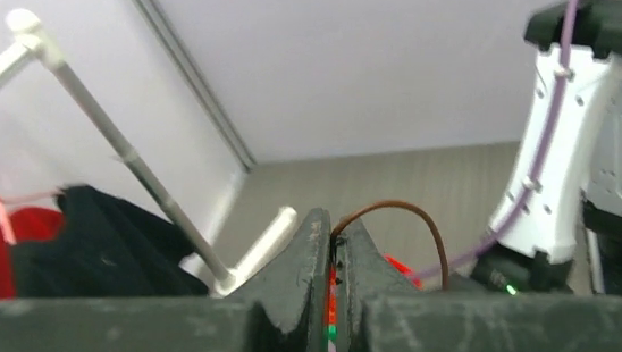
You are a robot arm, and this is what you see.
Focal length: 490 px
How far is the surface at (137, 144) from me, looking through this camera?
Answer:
927 millimetres
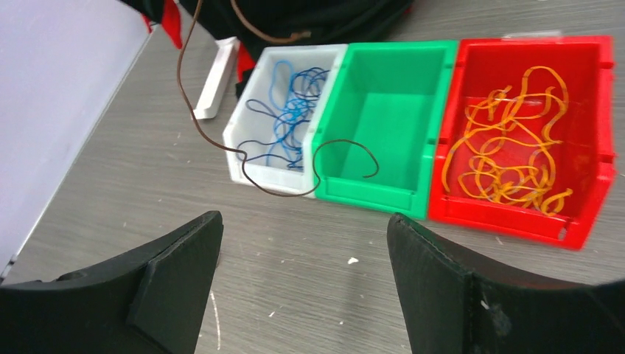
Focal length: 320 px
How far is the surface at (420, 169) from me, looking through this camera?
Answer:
287 millimetres
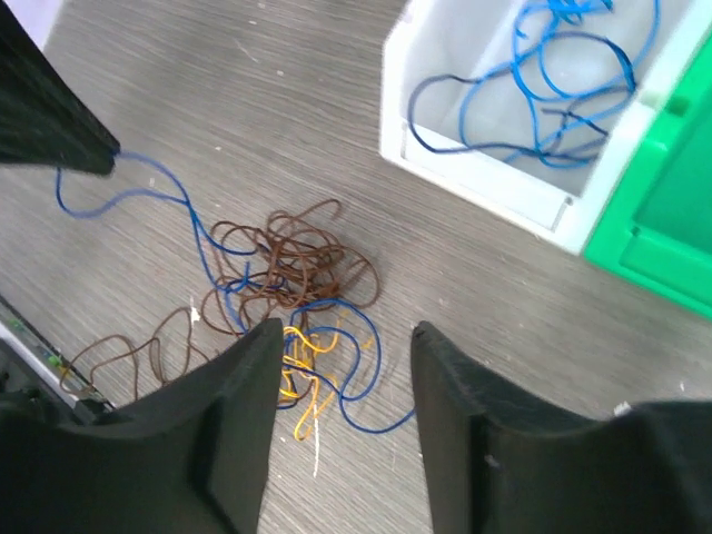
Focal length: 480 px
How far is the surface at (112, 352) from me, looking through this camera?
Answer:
383 millimetres
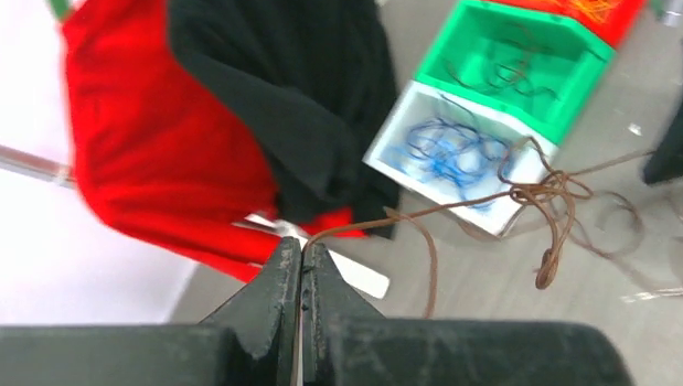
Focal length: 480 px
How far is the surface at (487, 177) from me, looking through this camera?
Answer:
601 millimetres
